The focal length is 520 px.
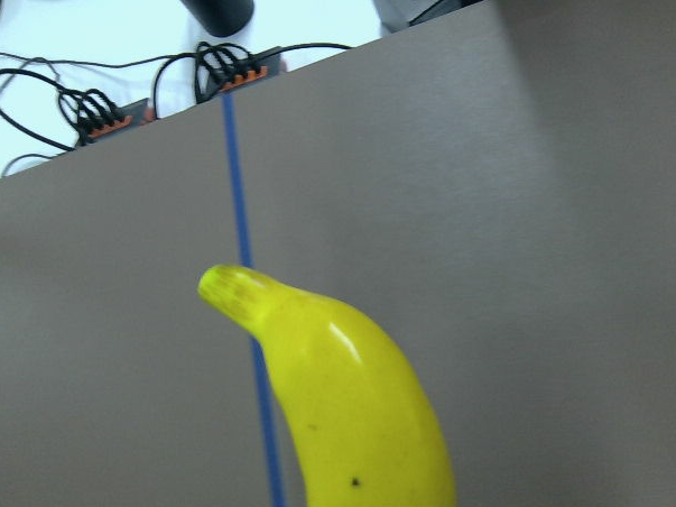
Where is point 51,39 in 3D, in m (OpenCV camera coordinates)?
(-0.380, -0.283, 0.684)

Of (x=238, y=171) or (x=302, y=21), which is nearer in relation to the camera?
(x=238, y=171)

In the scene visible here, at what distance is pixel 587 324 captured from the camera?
32.0 cm

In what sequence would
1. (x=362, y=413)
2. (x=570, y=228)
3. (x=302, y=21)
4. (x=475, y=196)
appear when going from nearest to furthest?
(x=362, y=413) → (x=570, y=228) → (x=475, y=196) → (x=302, y=21)

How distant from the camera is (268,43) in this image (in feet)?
1.899

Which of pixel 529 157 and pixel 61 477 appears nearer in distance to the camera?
pixel 529 157

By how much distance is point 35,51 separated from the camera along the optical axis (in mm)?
689

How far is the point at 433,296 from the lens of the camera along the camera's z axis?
13.84 inches

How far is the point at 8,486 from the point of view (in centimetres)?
40.4

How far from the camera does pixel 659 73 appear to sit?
35.1 centimetres

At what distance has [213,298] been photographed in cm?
17.2

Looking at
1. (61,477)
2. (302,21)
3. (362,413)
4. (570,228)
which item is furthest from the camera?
(302,21)

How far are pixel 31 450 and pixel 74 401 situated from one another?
0.052 m

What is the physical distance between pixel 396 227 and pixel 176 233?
0.181 meters

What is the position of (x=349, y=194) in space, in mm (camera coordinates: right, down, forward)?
(8, -44, 390)

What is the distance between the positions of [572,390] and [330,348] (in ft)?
0.767

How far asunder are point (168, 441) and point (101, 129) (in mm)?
364

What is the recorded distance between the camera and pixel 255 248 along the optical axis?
0.399 metres

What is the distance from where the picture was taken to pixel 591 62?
0.366 metres

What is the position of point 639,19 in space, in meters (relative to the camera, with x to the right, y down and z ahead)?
(0.213, -0.165, 0.365)

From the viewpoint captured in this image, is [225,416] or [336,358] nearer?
[336,358]

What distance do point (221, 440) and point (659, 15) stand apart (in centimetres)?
43.0

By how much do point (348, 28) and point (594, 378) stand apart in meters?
0.422
